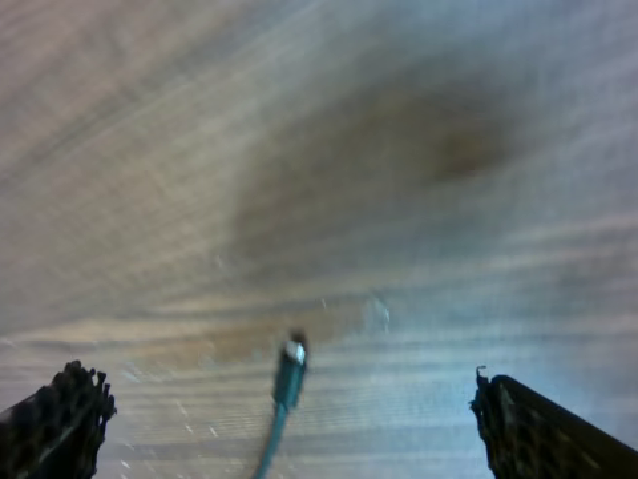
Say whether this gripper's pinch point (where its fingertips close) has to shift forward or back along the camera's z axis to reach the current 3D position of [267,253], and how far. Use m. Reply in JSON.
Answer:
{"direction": "forward", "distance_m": 0.071}

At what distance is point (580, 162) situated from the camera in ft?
0.438

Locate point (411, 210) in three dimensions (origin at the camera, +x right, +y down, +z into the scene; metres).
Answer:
(0.031, -0.010, 0.149)

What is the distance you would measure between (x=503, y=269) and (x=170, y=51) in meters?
0.138

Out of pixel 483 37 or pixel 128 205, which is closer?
pixel 483 37

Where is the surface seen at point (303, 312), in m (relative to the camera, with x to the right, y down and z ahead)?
(-0.006, 0.029, 0.171)

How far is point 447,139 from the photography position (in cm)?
13.9

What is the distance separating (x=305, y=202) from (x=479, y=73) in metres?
0.069

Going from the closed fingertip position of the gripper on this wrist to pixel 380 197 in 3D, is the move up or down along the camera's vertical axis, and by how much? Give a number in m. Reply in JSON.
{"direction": "up", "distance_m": 0.049}

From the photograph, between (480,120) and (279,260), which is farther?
(279,260)

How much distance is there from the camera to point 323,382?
179 millimetres

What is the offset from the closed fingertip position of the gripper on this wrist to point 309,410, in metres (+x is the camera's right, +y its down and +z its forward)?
(0.000, 0.039, 0.091)

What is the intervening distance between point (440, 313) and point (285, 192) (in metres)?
0.072

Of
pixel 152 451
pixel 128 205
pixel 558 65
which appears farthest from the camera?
pixel 152 451

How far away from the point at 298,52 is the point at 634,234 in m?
0.120

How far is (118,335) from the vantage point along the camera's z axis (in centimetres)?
19.6

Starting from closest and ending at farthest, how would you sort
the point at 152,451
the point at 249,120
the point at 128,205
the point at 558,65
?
the point at 558,65
the point at 249,120
the point at 128,205
the point at 152,451

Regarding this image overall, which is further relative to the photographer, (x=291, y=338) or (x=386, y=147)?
(x=291, y=338)

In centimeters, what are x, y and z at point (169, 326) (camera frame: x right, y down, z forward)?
(-6.6, 3.8, 18.8)

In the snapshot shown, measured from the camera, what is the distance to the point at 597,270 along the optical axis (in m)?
0.142

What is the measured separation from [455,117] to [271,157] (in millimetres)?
63

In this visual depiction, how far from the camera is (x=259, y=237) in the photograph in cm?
16.5

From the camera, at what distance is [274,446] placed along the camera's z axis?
0.645 ft

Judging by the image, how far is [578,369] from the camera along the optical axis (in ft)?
0.506

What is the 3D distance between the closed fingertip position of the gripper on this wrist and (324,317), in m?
0.075

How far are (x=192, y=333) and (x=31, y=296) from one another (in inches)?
3.38

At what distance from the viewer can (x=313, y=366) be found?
7.01 inches
